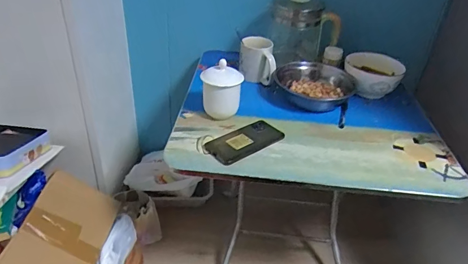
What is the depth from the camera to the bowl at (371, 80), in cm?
91.5
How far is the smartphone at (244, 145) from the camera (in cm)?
73.1
